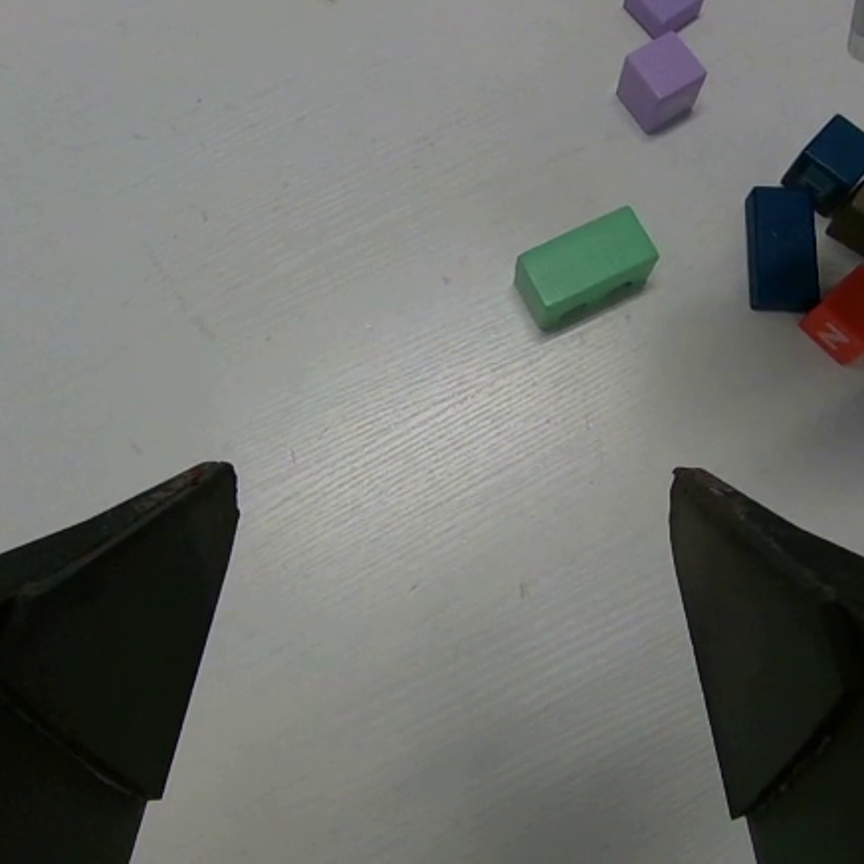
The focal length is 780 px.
Prompt: If you listed the objects in the order a Hebrew reader scans a line, which comes last, the red-orange cube at pixel <859, 310> or the green notched block at pixel <595, 264>?
Response: the green notched block

Prompt: If x runs from the photo's left edge rightward, is the blue brick at pixel <841, 155>'s x minus the green notched block at pixel <595, 264>'s x positive?
Response: yes

Prompt: If a level laser beam moves upward across the image from its bottom, which of the blue brick at pixel <841, 155> or the red-orange cube at pixel <859, 310> does it cross first?
Response: the red-orange cube

